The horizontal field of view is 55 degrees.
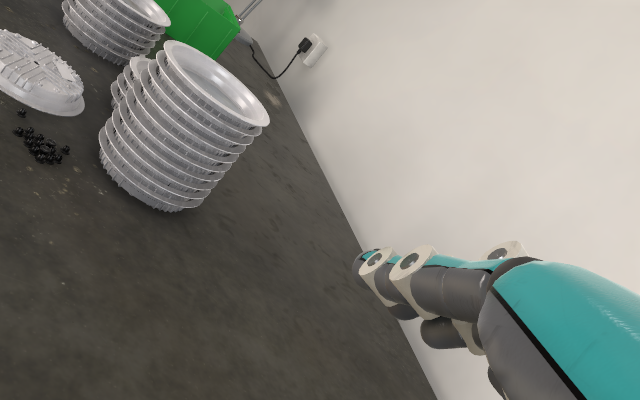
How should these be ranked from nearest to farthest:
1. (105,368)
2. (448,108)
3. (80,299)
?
(105,368), (80,299), (448,108)

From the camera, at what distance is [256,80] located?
1.786 m

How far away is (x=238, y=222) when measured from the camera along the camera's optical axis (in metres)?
0.970

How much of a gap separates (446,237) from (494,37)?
1.547ft

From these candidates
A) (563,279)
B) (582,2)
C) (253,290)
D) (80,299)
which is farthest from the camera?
(582,2)

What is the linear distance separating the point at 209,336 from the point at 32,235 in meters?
0.217

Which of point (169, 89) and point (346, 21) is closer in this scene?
point (169, 89)

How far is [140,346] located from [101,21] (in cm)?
67.1

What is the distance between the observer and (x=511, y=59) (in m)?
1.250

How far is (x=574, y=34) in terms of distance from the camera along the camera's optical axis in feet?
3.780

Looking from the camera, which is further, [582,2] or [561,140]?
[582,2]

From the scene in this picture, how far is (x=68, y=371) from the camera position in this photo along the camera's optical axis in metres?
0.518

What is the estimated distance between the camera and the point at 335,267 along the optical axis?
43.56 inches

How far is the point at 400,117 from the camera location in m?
1.446

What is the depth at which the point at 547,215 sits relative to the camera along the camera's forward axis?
1018 mm

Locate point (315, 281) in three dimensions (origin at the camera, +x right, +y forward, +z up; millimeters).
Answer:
(-7, 1001, -134)

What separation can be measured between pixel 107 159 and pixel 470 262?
2.502 feet

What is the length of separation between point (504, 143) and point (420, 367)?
451 mm

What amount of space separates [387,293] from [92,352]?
19.50 inches

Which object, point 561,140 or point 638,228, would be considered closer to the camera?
point 638,228

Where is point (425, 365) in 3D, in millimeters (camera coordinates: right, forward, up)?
(185, 1068, -290)

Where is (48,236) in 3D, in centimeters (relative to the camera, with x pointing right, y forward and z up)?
(-28.1, 63.2, -3.8)

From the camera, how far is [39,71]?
0.839 metres
